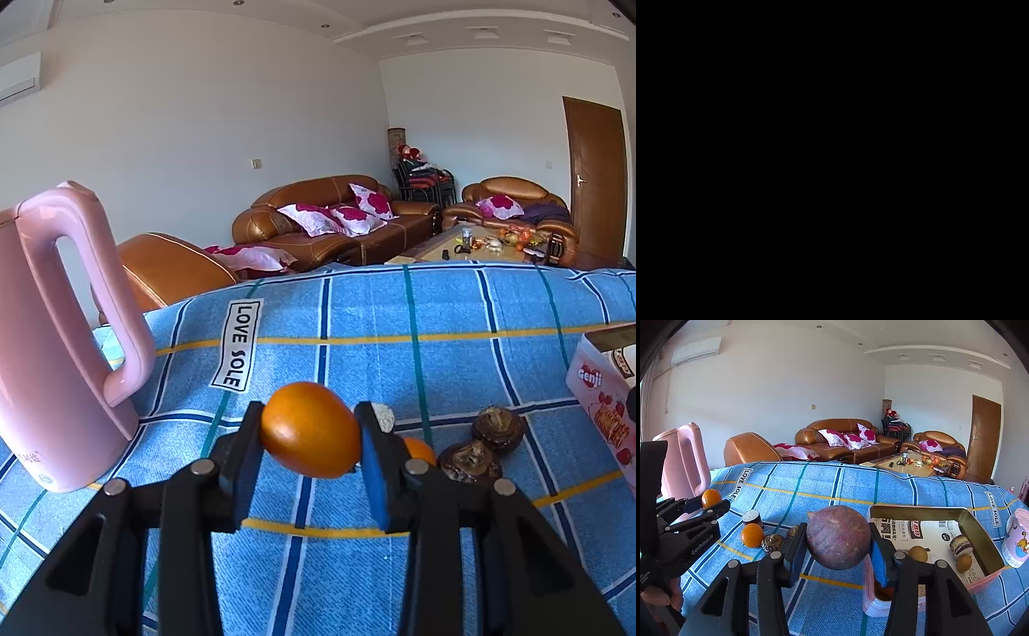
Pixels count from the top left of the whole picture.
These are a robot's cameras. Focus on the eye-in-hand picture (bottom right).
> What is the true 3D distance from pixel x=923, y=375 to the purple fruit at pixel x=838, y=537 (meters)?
roughly 4.7 meters
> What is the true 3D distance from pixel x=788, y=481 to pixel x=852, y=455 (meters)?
roughly 1.9 meters
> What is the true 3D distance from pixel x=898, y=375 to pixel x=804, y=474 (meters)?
roughly 4.7 meters
